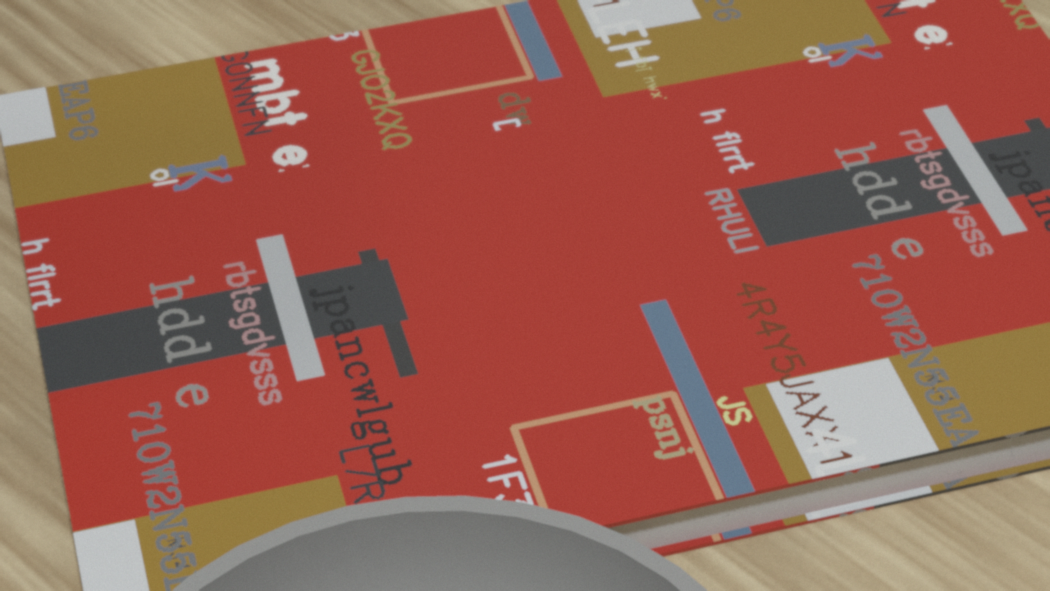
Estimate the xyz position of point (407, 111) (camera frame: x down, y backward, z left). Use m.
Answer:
(-0.036, -0.456, 0.023)

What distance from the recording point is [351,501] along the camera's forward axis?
0.384 m

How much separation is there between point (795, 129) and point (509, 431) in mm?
95

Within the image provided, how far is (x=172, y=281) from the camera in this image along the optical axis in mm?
422

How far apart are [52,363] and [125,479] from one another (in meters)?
0.032

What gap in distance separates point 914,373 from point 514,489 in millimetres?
73

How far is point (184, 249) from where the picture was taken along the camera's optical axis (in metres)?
0.428

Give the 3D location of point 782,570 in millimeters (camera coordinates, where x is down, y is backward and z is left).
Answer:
(45, -386, -42)

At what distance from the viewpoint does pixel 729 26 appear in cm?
47.4

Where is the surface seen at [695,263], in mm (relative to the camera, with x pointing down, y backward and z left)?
(-6, -423, -31)

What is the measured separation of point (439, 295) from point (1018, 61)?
130 millimetres

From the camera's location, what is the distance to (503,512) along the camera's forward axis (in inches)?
13.92

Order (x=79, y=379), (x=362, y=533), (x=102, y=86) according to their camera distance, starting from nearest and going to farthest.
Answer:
(x=362, y=533) → (x=79, y=379) → (x=102, y=86)

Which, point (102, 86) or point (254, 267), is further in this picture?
point (102, 86)

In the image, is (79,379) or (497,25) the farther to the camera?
(497,25)

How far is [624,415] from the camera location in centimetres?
39.7

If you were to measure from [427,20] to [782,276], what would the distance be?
10.1cm

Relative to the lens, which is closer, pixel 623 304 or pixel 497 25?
pixel 623 304

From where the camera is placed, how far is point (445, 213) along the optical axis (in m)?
0.434

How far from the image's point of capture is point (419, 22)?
476 millimetres

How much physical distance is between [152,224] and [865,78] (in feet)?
0.462

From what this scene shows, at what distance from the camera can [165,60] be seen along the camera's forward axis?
48.7 centimetres

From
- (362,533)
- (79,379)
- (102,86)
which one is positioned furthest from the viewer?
(102,86)
